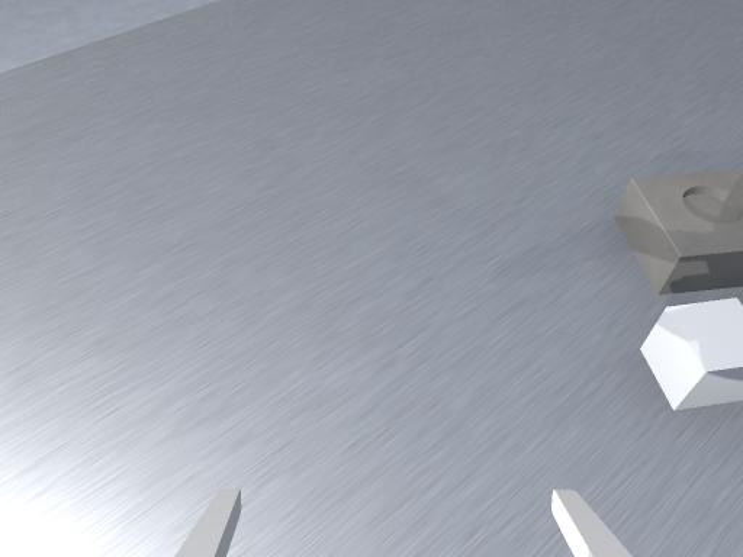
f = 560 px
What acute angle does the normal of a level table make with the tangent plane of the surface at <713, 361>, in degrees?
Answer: 89
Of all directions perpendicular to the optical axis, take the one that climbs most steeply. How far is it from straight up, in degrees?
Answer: 50
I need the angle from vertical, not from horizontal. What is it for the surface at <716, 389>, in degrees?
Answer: 0
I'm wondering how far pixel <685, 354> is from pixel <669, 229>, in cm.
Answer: 8.0
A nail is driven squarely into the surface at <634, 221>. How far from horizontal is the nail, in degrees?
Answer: 0
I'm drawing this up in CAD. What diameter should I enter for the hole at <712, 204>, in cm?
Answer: 3.2
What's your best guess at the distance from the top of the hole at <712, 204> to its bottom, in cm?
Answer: 0.6
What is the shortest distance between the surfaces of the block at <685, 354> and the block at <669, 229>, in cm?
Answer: 3.2
